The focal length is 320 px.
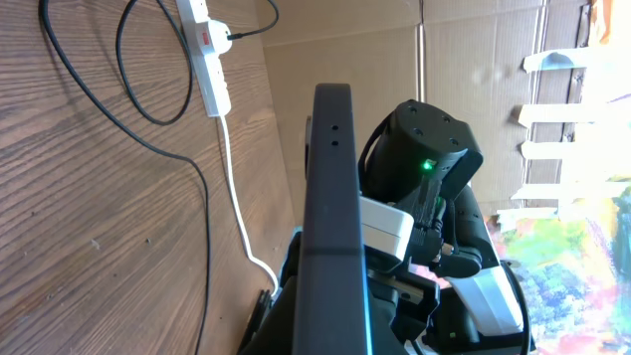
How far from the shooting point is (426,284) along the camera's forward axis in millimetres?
210

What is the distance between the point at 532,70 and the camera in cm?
87.0

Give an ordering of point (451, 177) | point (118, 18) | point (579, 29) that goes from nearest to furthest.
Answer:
point (451, 177) < point (118, 18) < point (579, 29)

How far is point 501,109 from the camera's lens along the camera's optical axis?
36.08 inches

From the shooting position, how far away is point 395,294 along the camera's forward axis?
20.5 centimetres

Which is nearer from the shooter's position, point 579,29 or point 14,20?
point 14,20

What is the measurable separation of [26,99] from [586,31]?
1136mm

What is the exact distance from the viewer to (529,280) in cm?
111.3

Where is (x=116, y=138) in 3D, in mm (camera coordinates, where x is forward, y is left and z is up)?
(352, 217, 43)

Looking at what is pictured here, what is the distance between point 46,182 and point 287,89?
759 millimetres

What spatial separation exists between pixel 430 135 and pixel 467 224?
101 millimetres

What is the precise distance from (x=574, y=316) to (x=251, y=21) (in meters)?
1.453

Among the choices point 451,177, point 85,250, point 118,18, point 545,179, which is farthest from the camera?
point 545,179

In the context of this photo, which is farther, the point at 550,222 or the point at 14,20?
the point at 550,222

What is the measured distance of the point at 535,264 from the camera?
1088mm

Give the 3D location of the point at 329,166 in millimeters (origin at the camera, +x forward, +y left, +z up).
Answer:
(86, -4, 3)

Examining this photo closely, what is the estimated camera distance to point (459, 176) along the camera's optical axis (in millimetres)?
243

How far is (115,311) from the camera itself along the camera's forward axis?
1.080 feet

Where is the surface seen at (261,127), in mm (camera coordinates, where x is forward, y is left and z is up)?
(851, 142, 131)

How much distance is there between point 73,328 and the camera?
281mm

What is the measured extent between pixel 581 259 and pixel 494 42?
0.781 metres

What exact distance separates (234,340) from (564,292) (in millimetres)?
1153

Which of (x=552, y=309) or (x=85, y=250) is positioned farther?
(x=552, y=309)
